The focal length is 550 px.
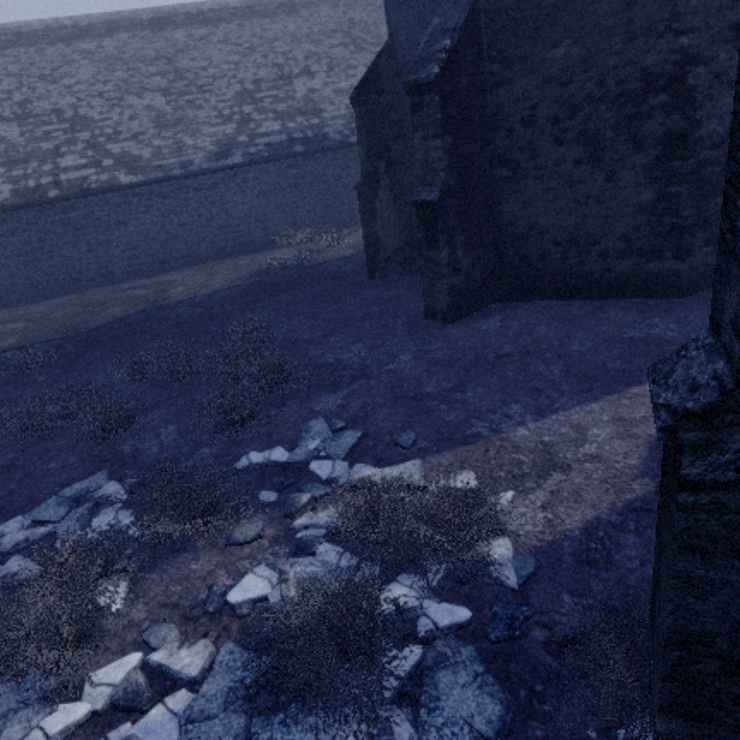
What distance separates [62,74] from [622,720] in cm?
2341

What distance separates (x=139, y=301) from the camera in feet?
47.5

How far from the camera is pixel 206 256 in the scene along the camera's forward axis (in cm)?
1859

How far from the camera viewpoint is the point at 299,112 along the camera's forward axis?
62.1ft

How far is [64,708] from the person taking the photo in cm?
414

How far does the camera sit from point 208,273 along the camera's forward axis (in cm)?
1617

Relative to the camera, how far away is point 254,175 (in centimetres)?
1814

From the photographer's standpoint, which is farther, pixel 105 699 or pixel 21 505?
pixel 21 505

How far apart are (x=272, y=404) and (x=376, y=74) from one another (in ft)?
24.3

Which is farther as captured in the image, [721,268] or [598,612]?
[598,612]

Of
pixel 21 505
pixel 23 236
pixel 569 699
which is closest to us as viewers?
pixel 569 699

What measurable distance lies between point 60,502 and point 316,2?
23321mm

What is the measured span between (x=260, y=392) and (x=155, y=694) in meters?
4.50

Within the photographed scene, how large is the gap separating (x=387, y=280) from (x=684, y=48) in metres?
7.01

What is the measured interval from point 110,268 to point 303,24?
12848mm

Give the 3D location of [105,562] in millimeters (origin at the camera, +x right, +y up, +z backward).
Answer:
(-2489, -1772, -5282)

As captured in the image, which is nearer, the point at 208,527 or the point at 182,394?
the point at 208,527

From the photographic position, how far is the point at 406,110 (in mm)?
11056

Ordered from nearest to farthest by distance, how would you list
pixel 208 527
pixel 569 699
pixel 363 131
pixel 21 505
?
pixel 569 699, pixel 208 527, pixel 21 505, pixel 363 131

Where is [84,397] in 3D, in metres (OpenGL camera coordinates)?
(-4.59, -0.41, -8.77)

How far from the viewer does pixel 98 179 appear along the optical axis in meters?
16.7

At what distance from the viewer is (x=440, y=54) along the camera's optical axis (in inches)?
316

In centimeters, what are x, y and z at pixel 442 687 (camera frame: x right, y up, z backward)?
(46, -206, -387)
